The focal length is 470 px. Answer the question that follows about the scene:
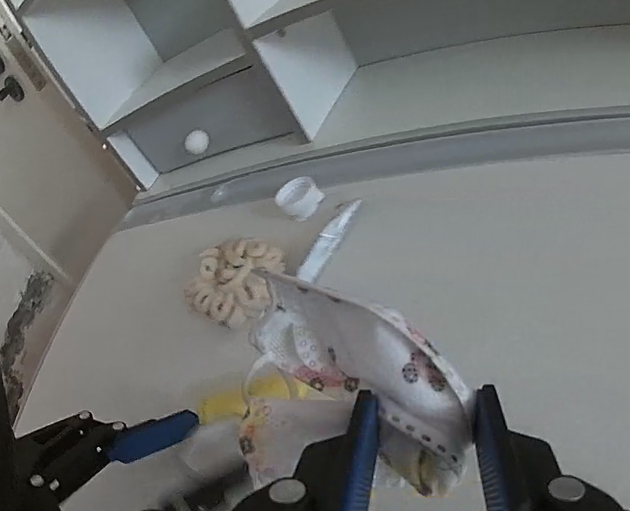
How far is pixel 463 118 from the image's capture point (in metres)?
0.336

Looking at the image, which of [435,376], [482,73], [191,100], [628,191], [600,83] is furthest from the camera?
[191,100]

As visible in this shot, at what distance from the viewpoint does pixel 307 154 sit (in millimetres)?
405

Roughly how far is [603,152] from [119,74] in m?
0.540

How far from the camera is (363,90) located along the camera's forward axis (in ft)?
1.461

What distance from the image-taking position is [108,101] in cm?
50.9

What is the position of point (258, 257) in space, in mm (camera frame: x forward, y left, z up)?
(326, 40, -1)

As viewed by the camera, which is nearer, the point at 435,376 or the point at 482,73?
the point at 435,376

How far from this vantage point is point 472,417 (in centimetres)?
10.0

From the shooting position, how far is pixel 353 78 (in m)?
0.477

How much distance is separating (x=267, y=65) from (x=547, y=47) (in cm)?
25.2

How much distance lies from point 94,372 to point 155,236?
0.152m

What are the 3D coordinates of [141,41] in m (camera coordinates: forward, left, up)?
(0.544, 0.246, 0.283)

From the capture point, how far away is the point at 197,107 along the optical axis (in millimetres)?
447

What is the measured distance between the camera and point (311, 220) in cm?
33.9

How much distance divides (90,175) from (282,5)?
0.544 m

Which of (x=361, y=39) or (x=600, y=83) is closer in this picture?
(x=600, y=83)

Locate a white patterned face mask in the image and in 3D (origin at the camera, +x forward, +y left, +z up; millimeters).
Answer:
[379, 364], at (112, -16, -27)
